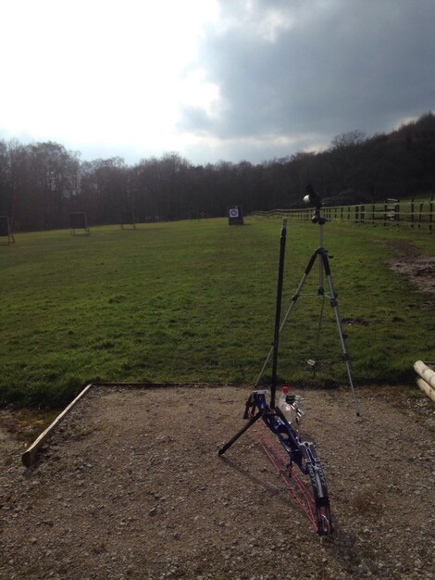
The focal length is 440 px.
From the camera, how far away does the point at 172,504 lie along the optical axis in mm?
3426

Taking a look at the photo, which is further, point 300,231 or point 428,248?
point 300,231

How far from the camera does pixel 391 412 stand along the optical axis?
479cm

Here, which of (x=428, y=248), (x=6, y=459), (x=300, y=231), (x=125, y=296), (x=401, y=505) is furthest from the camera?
(x=300, y=231)

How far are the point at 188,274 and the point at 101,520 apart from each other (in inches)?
486

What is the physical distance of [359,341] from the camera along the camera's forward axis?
23.0 feet

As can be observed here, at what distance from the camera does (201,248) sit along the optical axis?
81.0ft

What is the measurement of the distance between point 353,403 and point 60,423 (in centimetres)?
331

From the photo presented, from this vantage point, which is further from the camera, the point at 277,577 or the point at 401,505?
the point at 401,505

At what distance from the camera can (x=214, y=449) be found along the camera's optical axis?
419 centimetres

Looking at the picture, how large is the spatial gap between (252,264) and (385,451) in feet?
42.9

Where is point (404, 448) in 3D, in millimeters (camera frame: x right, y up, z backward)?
(1751, -1483, -4074)

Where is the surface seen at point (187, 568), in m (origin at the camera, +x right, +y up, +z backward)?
(-0.19, -1.78, -2.80)

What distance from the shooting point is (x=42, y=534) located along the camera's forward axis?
319cm

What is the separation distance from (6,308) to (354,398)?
31.6ft

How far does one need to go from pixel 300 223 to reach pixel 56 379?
40.6m

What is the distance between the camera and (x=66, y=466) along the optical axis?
4027 mm

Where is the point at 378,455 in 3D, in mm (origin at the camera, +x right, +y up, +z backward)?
(1470, -1513, -3994)

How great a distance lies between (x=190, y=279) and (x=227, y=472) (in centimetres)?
1081

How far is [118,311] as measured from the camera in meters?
10.2

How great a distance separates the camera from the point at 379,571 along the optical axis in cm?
270

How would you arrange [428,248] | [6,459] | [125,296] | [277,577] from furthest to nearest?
[428,248], [125,296], [6,459], [277,577]

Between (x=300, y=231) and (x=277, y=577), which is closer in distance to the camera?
(x=277, y=577)
